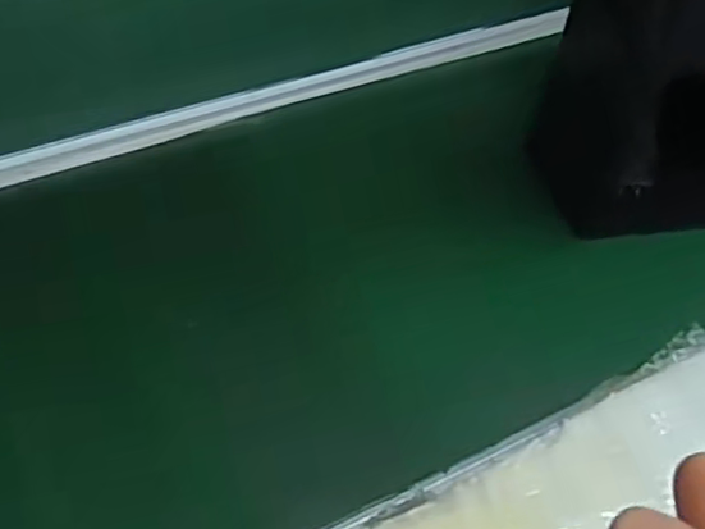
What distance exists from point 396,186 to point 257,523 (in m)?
0.392

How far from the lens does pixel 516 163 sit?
2.652ft

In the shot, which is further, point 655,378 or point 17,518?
point 17,518

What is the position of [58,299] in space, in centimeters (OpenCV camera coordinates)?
(-30.9, 3.7, 76.6)

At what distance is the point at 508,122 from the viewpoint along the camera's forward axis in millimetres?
804

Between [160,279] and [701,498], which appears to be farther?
[160,279]

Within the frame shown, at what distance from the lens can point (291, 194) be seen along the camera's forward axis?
0.853 m

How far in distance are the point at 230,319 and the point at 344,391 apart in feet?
0.493

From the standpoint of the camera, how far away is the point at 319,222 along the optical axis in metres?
0.855

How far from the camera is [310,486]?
0.818m

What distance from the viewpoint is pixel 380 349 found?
85.2cm

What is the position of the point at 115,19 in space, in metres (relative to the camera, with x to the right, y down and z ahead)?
(-0.273, -0.282, 0.843)

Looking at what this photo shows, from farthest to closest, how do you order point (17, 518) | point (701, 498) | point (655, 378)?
point (17, 518)
point (655, 378)
point (701, 498)

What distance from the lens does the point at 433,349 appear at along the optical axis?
84.3 cm

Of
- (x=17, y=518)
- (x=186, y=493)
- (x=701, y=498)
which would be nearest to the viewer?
(x=701, y=498)

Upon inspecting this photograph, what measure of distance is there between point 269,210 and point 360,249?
0.366ft

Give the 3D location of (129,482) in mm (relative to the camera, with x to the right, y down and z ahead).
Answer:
(-233, 228, 775)

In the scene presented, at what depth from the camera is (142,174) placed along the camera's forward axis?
81.6cm

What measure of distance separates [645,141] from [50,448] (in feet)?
1.998

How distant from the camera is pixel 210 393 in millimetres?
823

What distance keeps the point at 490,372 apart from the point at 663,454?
0.319 m

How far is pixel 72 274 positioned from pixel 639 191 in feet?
1.798

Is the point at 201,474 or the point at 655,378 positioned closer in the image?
the point at 655,378
